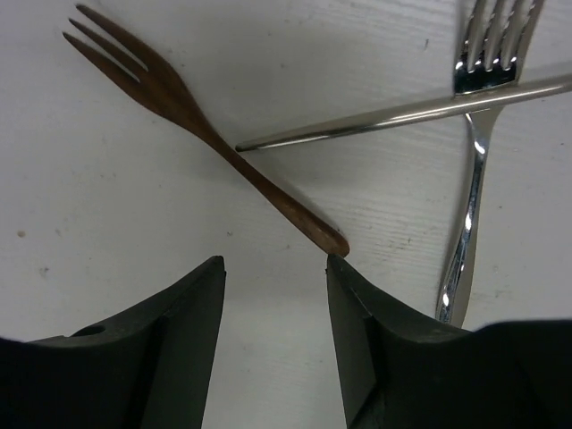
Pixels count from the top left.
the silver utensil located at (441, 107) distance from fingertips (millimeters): 98
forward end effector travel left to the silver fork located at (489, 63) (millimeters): 58
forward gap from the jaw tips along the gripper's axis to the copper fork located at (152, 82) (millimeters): 69
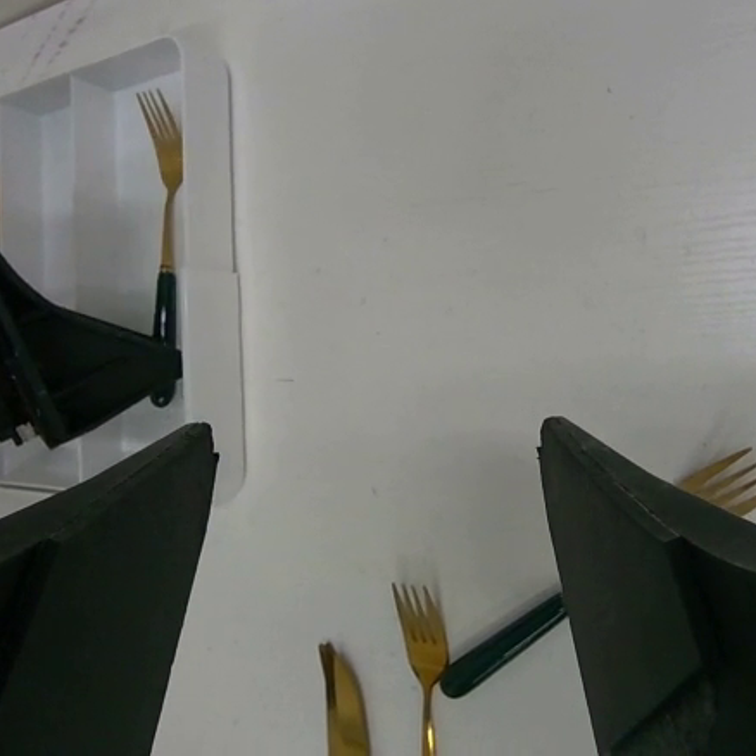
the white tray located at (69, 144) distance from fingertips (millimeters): 431
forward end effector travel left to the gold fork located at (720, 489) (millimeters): 52
